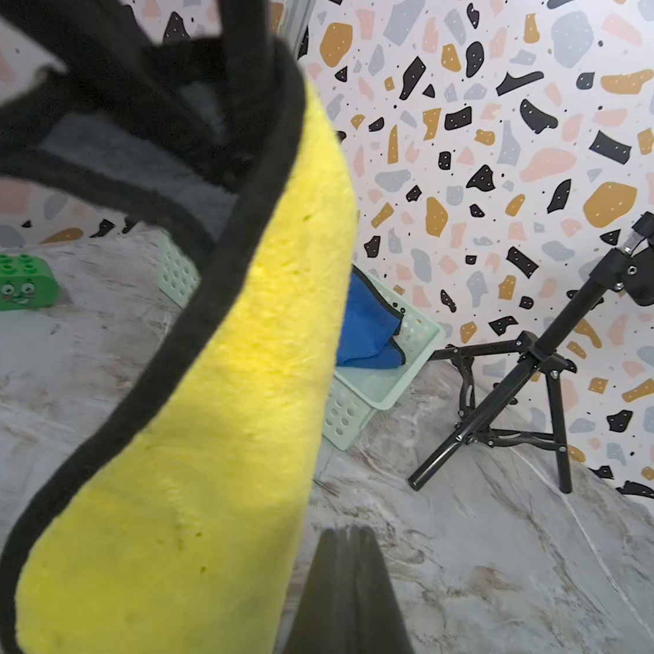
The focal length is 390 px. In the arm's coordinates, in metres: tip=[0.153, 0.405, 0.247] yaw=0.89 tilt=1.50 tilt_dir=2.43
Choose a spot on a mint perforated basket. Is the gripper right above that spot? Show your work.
Mint perforated basket: at (355, 391)
Spot straight below the gripper: below the picture
Offset right in the picture ≈ 0.063 m
Offset up in the picture ≈ 0.248 m
Picture right, in the arm's axes = (cos(yaw), sin(yaw)) = (cos(0.89), sin(0.89)) = (0.629, 0.777)
Picture up, in the arm's axes = (-sin(yaw), cos(yaw)) = (-0.777, 0.629)
Move = offset right × picture right + offset up × picture up = 0.063 × (0.629, 0.777) + 0.248 × (-0.777, 0.629) = (-0.153, 0.205) m
New position = tip + move = (0.153, 0.405) + (-0.153, 0.205) = (0.000, 0.610) m
Length of the move = √((-0.153)² + 0.205²) = 0.256 m
Lined up (within 0.02 m)? 0.256 ≥ 0.02, so no
